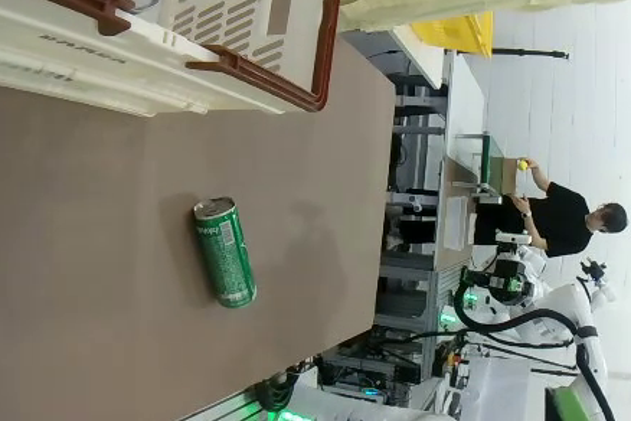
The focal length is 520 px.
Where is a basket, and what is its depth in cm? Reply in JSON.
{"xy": [467, 33], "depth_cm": 130.2}
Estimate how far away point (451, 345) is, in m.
3.052
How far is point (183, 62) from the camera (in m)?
0.281
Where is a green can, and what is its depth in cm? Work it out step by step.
Position in the image: (218, 222)
Opposite edges: (204, 257), (245, 247)
Apparent size = √((245 - 204)² + (257 - 247)²) = 42 px
True size ≈ 5.0 cm
Depth = focal length · true size / apparent size = 520 · 5.0 / 42 = 61.9 cm
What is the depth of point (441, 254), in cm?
271.0
